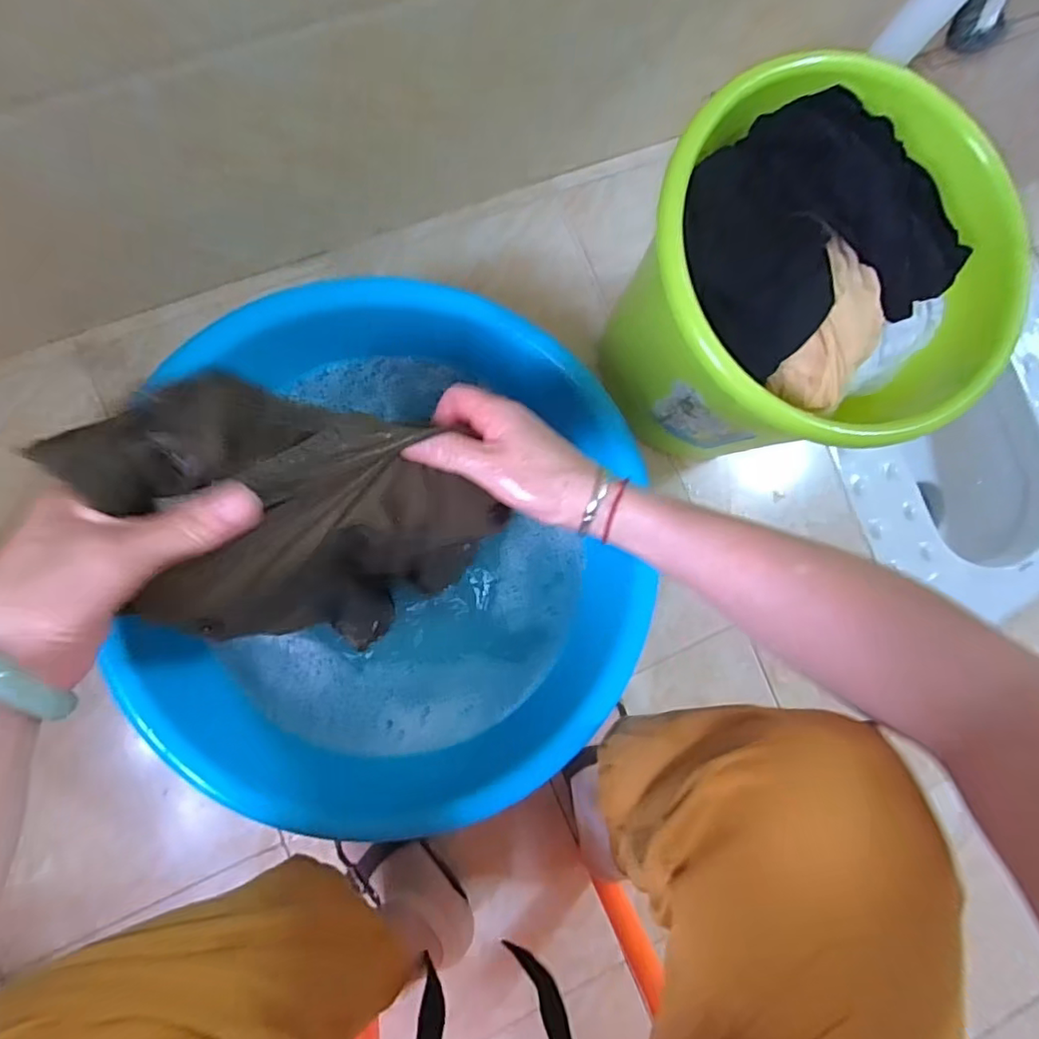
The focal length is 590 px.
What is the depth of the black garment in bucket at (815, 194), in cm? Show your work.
Endpoints: (700, 308), (933, 179)
Actual span: about 21.8 cm
Span in the image = sqrt((933 - 700)^2 + (308 - 179)^2) = 266 px
Distance = focal length * actual span / span in the image = 590 * 21.8 / 266 = 48.4 cm
